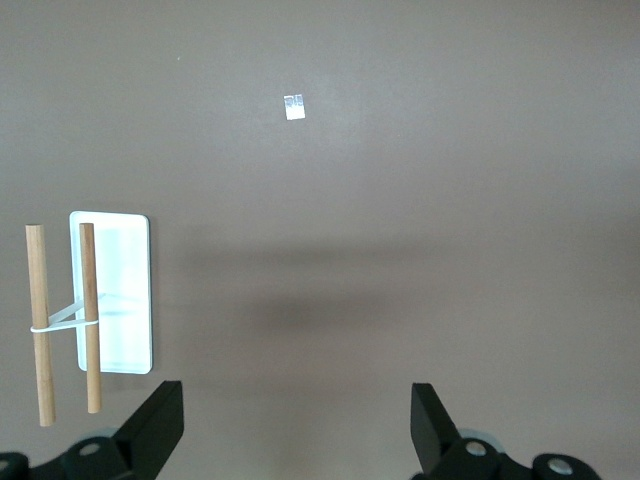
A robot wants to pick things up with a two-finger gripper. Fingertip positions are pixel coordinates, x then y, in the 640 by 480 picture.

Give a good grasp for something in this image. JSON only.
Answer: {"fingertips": [[28, 315], [105, 327]]}

